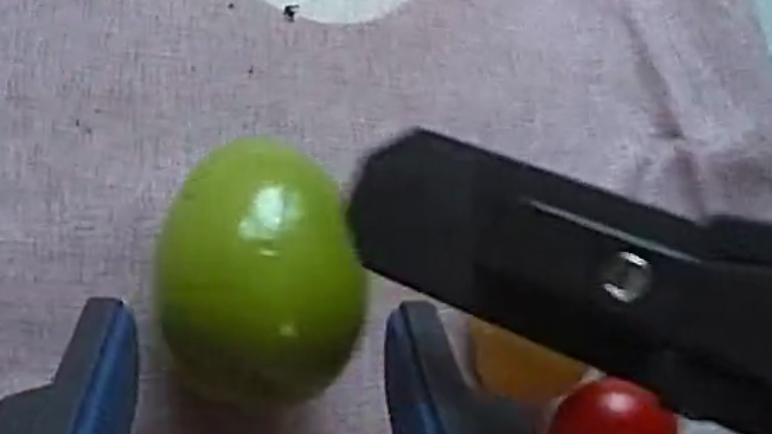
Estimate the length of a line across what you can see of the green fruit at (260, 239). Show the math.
Actual span ≈ 4.0 cm
Edges: (260, 138), (260, 406)
Span in the image = 406 - 138 = 268 px
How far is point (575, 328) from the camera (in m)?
0.09
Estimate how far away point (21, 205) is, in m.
0.14
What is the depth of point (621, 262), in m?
0.08
